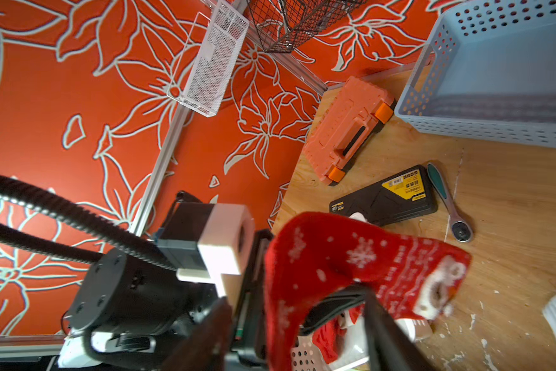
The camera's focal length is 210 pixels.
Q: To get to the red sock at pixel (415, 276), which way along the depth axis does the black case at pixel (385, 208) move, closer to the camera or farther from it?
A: closer
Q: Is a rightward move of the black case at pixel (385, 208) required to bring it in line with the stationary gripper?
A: no
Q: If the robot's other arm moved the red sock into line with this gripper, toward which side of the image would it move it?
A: left
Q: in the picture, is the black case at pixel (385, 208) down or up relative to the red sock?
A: up
